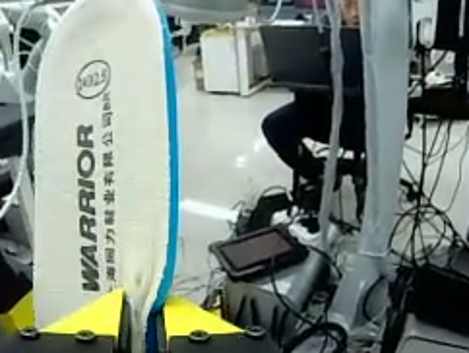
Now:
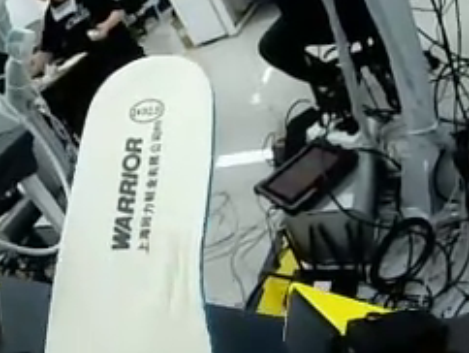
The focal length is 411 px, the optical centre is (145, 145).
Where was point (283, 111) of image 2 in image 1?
[260, 188]
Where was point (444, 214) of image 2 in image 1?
[363, 330]
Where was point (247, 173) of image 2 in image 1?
[207, 226]
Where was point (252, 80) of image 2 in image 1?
[244, 144]
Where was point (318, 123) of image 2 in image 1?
[286, 211]
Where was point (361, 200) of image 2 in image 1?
[296, 292]
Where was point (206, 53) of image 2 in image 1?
[212, 101]
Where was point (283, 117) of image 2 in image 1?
[258, 192]
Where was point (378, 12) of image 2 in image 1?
[373, 143]
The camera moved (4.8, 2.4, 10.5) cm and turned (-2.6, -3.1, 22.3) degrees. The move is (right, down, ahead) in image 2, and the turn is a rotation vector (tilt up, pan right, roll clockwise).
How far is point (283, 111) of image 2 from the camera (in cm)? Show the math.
Match in image 1: (260, 188)
Lens distortion: too large to triangulate
Depth ≈ 219.6 cm
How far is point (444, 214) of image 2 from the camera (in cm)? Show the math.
Match in image 1: (363, 330)
Lens distortion: too large to triangulate
Depth ≈ 89.3 cm
